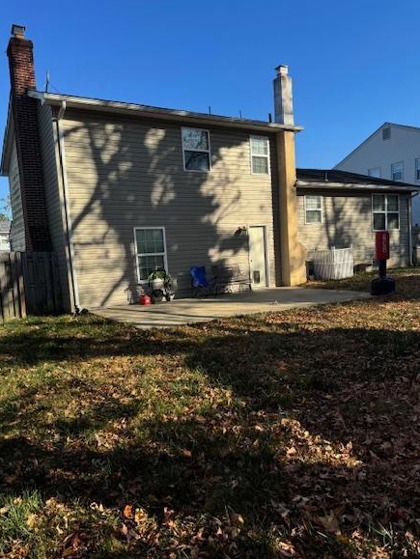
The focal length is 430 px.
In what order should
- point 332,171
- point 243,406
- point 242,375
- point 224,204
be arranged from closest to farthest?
point 243,406
point 242,375
point 224,204
point 332,171

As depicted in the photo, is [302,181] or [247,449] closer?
[247,449]

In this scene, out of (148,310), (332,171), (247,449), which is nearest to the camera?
(247,449)

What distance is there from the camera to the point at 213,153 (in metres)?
13.1

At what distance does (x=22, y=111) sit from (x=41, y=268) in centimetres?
440

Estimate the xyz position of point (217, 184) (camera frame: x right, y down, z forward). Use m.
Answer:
(0.24, -2.89, 13.20)

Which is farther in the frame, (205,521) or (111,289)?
(111,289)

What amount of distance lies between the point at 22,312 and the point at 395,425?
899 centimetres

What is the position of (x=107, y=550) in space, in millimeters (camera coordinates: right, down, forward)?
(-572, 1517, 2368)

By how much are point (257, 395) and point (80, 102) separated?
8865 mm

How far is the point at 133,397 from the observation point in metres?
4.60

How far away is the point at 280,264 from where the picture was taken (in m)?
14.6

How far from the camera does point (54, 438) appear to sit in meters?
3.72

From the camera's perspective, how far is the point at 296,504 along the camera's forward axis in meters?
2.65

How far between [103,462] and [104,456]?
0.33ft

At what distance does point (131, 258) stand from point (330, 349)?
712cm

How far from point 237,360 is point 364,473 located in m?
2.79

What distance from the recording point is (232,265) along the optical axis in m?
13.6

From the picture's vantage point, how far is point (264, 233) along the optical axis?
1428cm

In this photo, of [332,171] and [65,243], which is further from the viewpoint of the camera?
[332,171]

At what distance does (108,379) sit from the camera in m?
5.20

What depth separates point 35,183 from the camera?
12.0 meters

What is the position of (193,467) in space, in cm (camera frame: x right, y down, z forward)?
(-12, 140, 317)
